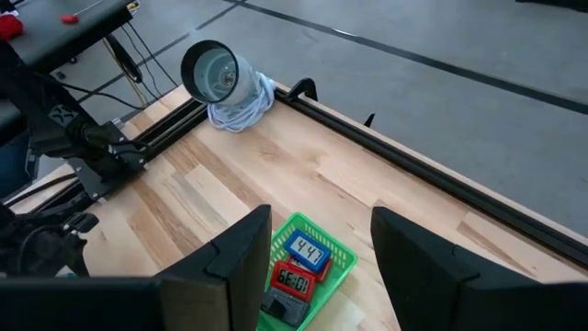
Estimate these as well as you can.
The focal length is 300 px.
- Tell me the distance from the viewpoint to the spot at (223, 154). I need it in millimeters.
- around 622 mm
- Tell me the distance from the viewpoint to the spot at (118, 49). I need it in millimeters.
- around 1340 mm
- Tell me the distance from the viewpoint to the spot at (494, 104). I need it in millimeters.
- around 1733 mm
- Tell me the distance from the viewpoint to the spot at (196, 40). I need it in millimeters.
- around 2889 mm
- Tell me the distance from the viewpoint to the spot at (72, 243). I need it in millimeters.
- around 416 mm
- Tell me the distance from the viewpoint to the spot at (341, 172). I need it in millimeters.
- around 539 mm
